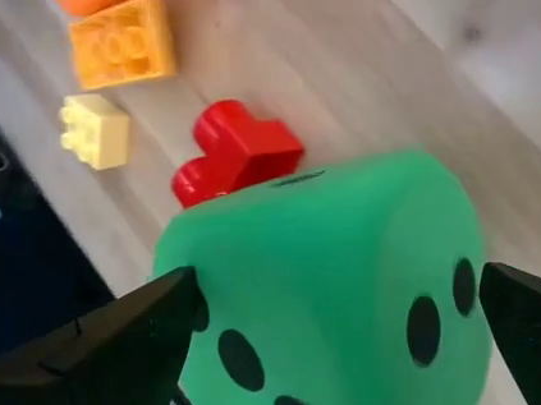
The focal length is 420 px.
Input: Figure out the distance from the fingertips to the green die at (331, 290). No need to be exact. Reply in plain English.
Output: The green die at (331, 290) lies roughly 2 cm from the fingertips.
